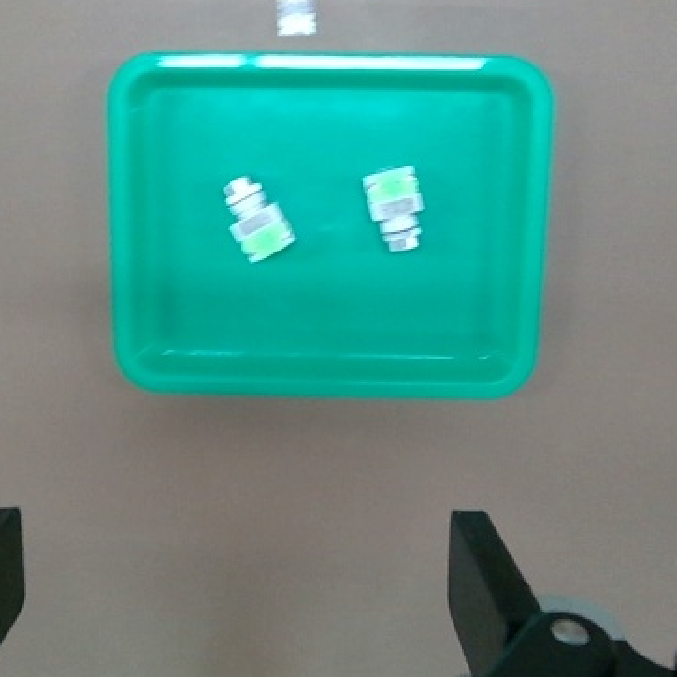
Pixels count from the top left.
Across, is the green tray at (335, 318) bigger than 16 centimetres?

Yes.

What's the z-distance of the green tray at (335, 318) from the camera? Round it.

60 centimetres.

